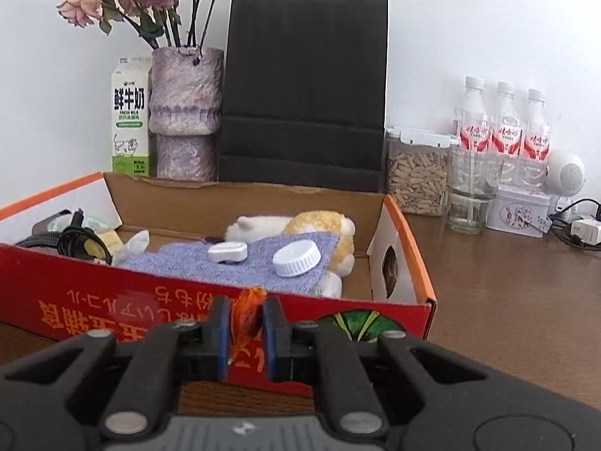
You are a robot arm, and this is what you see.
how far away is the red cardboard box from the camera in this shot
Answer: 9.1 in
how far away is the white lid at (297, 258) from the camera in this shot
Answer: 9.3 in
how far away is the small orange scrap from the camera in this shot
Answer: 5.1 in
how far away is the blue cloth from the camera in this shot
Answer: 11.5 in
how far away is the milk carton from the camera in this shot
Answer: 26.6 in
To grasp the white lid at (297, 258), what opening width is needed?
Answer: 1.2 in
